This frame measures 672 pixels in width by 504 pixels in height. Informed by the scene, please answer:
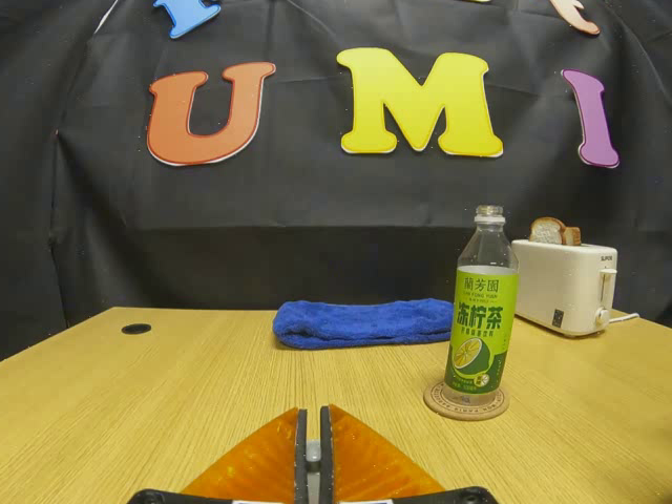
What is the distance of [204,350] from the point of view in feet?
1.367

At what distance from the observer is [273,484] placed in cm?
7.8

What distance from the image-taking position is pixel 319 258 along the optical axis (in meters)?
0.625

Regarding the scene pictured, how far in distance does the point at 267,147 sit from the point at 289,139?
0.156 ft

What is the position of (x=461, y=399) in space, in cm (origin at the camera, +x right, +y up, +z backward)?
(12.1, -15.4, -27.1)

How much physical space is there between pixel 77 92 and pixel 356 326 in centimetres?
93.6

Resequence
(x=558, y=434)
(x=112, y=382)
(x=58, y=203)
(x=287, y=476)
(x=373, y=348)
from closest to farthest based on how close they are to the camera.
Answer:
(x=287, y=476), (x=558, y=434), (x=112, y=382), (x=373, y=348), (x=58, y=203)

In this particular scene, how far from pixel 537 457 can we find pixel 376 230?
0.500 metres

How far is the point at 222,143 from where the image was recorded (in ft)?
2.077

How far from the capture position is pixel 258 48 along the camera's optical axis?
2.107 ft

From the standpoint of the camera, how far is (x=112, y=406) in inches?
9.34

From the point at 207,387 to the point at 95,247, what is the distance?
56.5cm

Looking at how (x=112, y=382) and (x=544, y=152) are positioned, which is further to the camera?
(x=544, y=152)

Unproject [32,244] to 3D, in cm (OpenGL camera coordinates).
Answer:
(-69.0, 4.0, -53.3)

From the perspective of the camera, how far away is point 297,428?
120mm

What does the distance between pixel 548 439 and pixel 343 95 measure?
27.79 inches

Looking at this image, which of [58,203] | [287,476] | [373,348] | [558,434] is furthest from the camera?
[58,203]

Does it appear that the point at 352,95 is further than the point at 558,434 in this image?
Yes

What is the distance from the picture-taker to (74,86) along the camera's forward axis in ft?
1.911

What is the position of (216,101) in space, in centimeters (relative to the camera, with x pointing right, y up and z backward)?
(-25.3, 38.3, -63.8)

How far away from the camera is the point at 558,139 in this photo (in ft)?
1.988

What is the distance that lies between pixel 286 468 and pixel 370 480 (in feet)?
0.093
